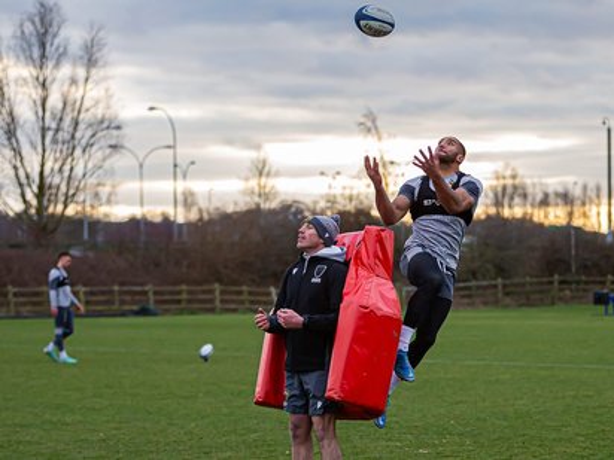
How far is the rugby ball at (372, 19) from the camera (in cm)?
1025.8
